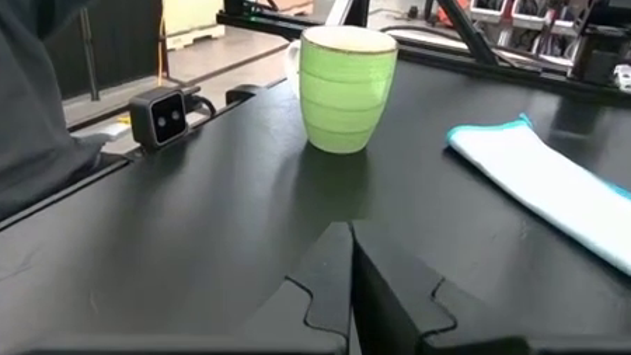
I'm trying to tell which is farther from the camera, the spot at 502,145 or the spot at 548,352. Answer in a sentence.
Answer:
The spot at 502,145 lies farther out.
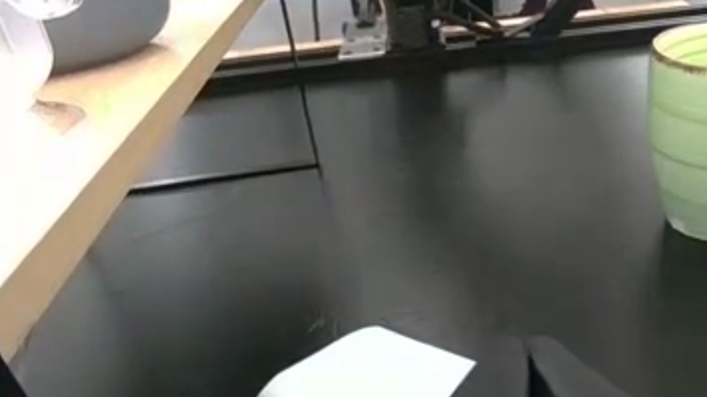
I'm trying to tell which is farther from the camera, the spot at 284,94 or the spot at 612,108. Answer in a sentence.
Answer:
The spot at 284,94 lies farther out.
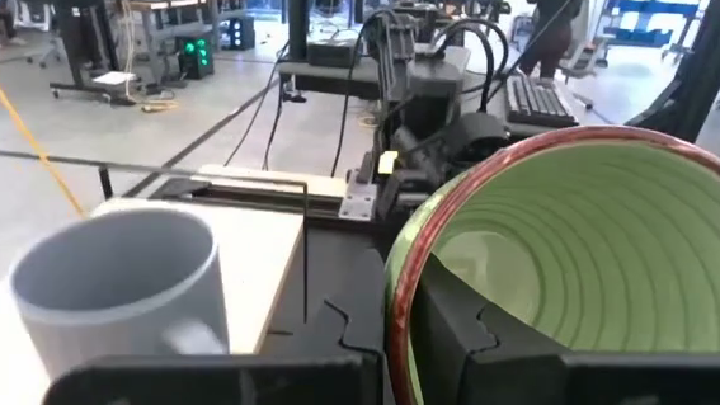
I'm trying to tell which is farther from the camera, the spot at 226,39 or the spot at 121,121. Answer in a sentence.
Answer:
The spot at 226,39 lies farther out.
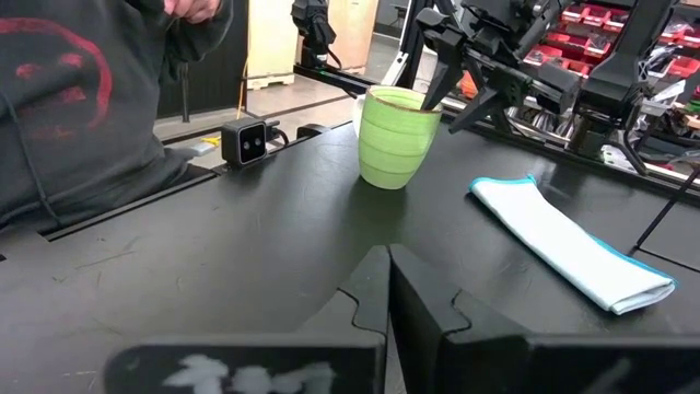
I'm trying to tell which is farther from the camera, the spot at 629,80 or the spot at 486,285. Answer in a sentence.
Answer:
The spot at 629,80 lies farther out.
